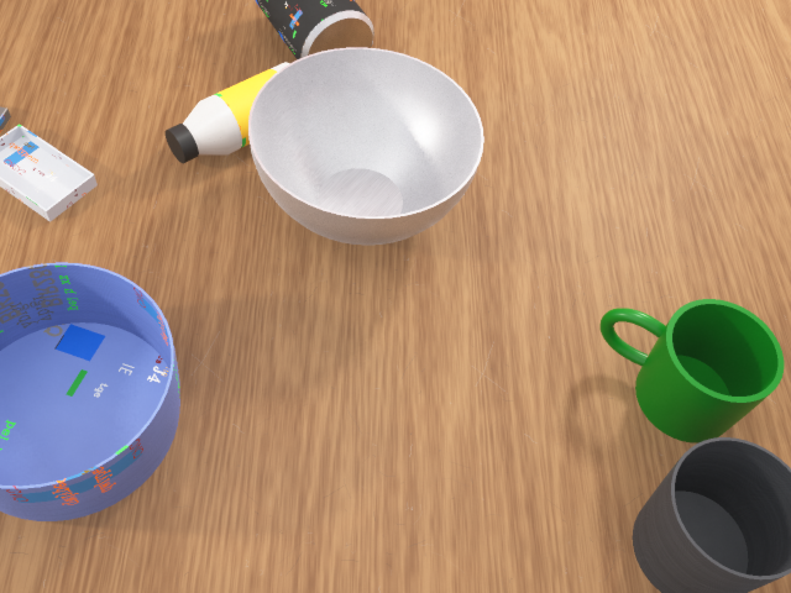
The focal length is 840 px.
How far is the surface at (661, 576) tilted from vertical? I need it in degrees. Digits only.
4

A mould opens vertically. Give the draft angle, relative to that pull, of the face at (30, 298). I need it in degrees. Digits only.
3

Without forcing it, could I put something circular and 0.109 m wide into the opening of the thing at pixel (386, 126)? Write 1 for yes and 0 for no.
1

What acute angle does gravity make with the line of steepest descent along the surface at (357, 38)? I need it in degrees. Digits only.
0

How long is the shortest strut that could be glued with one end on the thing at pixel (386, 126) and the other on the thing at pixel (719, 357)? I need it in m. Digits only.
0.136

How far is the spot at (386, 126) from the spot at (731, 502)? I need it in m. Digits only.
0.398

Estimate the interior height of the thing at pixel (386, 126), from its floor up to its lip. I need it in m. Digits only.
0.086

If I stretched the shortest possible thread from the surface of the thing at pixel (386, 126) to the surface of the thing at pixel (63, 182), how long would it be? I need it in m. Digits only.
0.141

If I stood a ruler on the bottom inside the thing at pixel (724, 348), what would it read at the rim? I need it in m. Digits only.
0.068

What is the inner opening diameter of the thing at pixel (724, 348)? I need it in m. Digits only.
0.073

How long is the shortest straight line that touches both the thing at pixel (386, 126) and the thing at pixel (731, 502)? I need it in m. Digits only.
0.233

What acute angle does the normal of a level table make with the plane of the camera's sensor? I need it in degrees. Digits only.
56

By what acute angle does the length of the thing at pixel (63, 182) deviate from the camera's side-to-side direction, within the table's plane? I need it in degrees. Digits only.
35

